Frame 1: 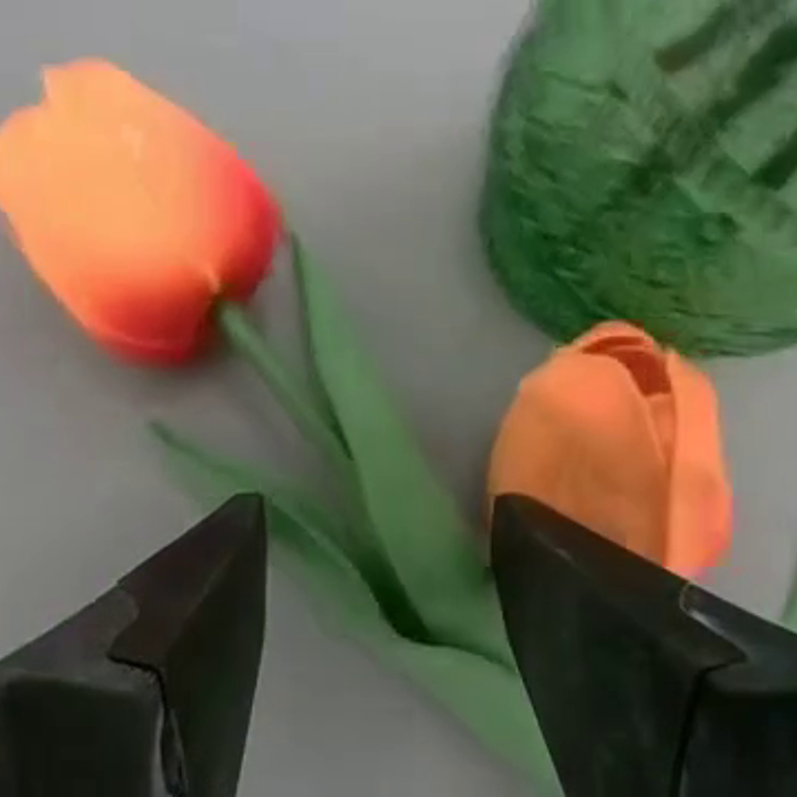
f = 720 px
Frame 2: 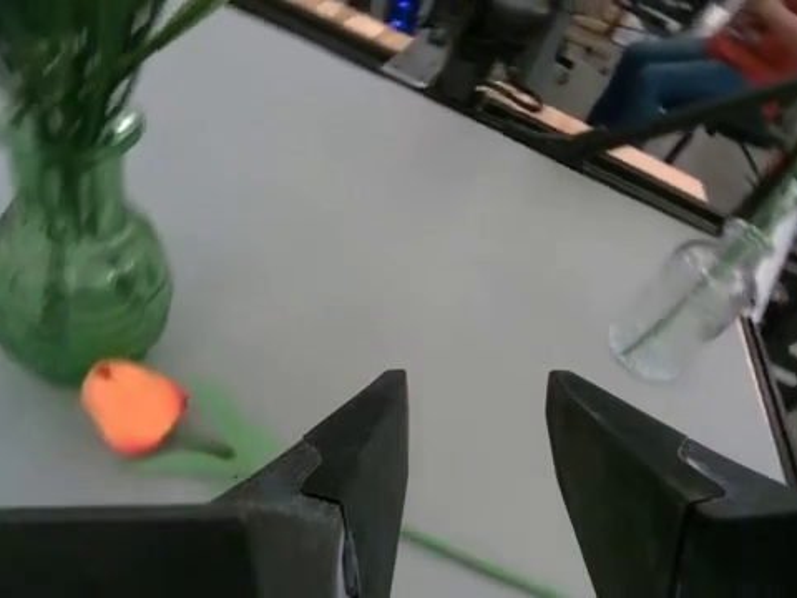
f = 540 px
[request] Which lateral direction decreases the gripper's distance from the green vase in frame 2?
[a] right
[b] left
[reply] b
